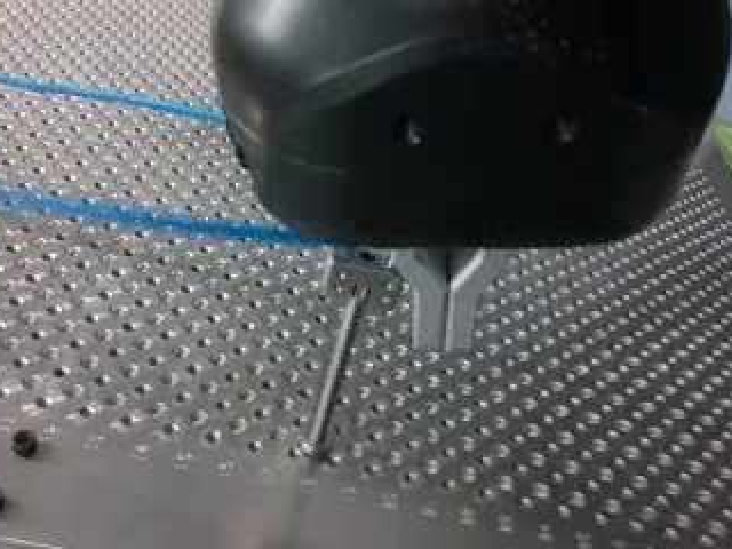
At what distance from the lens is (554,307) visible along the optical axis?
48.8cm

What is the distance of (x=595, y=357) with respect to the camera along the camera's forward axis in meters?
0.46

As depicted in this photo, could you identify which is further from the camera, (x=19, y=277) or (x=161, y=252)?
(x=161, y=252)

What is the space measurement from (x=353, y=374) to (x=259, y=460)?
0.264ft

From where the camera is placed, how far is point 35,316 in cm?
37.8

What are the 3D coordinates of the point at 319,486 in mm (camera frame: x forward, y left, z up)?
(334, 23, -102)

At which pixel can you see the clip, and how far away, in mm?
[355,259], 274 mm

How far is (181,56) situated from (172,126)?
12.8 centimetres

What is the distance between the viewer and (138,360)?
0.37 metres

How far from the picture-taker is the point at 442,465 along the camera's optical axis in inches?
14.18

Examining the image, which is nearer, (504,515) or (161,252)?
(504,515)

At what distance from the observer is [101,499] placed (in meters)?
0.31

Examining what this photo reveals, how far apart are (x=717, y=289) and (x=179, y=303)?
1.385 ft

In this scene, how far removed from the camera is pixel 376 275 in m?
0.28

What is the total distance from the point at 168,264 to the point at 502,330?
217 millimetres

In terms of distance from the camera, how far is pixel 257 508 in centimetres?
31.8

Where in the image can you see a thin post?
[337,367]

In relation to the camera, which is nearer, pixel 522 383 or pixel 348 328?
pixel 348 328

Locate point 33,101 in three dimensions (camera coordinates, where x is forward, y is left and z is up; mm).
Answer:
(535, 249, 129)
